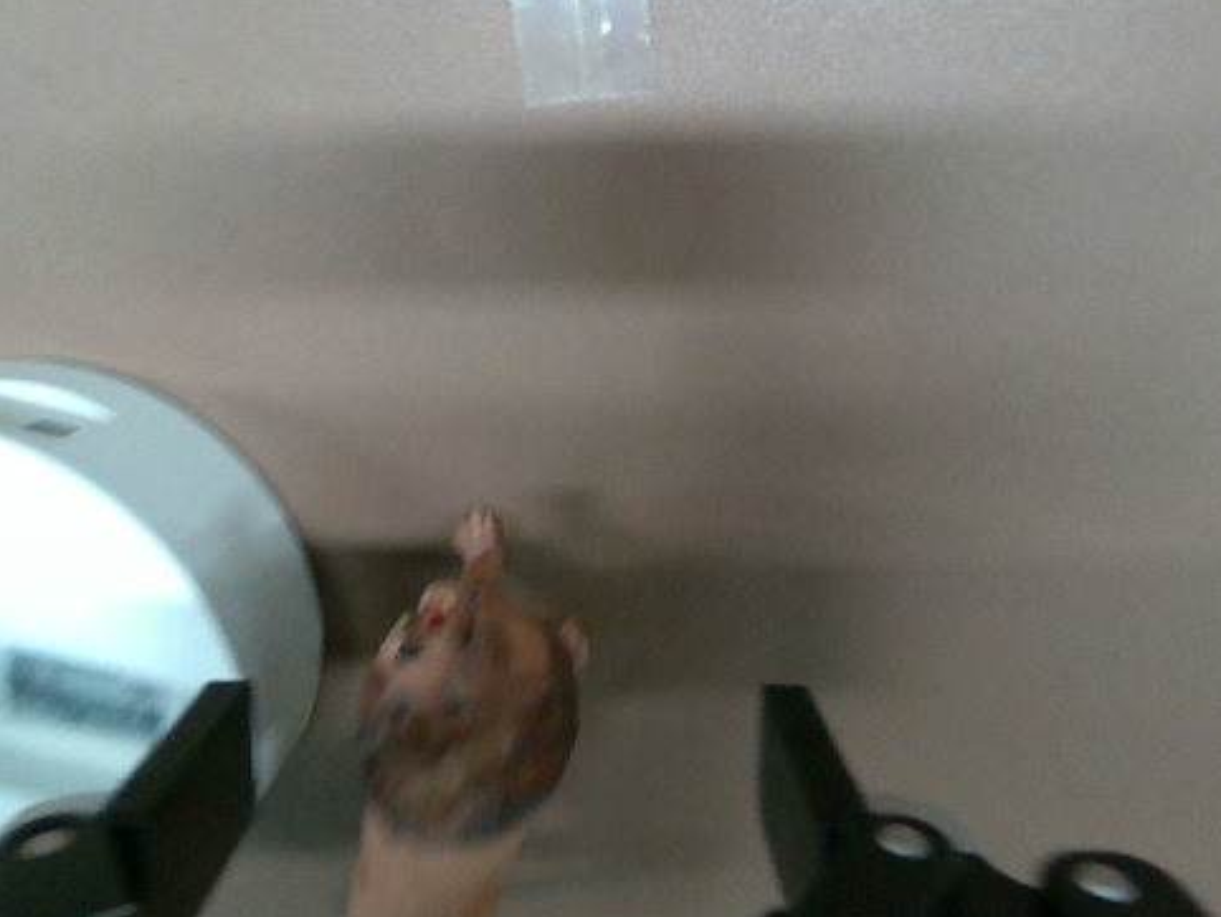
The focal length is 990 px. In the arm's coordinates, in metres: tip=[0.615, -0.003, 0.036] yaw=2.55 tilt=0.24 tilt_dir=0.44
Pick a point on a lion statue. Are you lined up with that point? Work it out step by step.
Lion statue: at (472, 743)
Going straight down, the gripper lands at: (508, 716)
Offset right in the image ≈ -0.001 m
Offset up in the image ≈ 0.009 m (as if seen from straight overhead; perspective puts the point's pixel below the landing spot)
Image right, in the arm's axes = (cos(yaw), sin(yaw)) = (cos(2.55), sin(2.55)) = (-0.830, 0.558)
Image up, in the arm's axes = (-sin(yaw), cos(yaw)) = (-0.558, -0.830)
Move = offset right × image right + offset up × image up = -0.001 × (-0.830, 0.558) + 0.009 × (-0.558, -0.830) = (-0.004, -0.008) m
Target = tip + move = (0.615, -0.003) + (-0.004, -0.008) = (0.611, -0.011) m
Distance to move = √((-0.004)² + (-0.008)²) = 0.009 m
Lined up (within 0.02 m)? 0.009 < 0.02, so yes
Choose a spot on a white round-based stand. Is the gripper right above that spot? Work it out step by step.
White round-based stand: at (18, 601)
Going straight down, the gripper lands at: (508, 716)
Offset right in the image ≈ -0.097 m
Offset up in the image ≈ 0.008 m
Image right, in the arm's axes = (cos(yaw), sin(yaw)) = (cos(2.55), sin(2.55)) = (-0.830, 0.558)
Image up, in the arm's axes = (-sin(yaw), cos(yaw)) = (-0.558, -0.830)
Move = offset right × image right + offset up × image up = -0.097 × (-0.830, 0.558) + 0.008 × (-0.558, -0.830) = (0.076, -0.061) m
Target = tip + move = (0.615, -0.003) + (0.076, -0.061) = (0.691, -0.064) m
Distance to move = √(0.076² + (-0.061)²) = 0.097 m
Lined up (within 0.02 m)? 0.097 ≥ 0.02, so no
